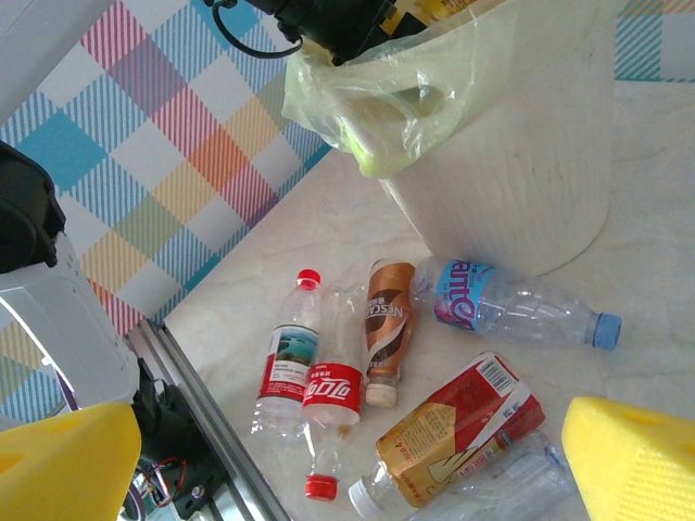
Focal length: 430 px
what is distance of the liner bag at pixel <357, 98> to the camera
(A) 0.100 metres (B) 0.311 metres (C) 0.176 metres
(B)
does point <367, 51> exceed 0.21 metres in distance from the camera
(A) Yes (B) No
(A)
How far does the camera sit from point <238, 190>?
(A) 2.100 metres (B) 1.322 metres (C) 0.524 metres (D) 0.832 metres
(D)
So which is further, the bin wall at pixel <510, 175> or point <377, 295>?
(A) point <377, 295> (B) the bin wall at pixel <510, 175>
(A)
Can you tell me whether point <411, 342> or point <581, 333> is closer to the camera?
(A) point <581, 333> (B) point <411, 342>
(A)
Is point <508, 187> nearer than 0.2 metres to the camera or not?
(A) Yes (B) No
(B)
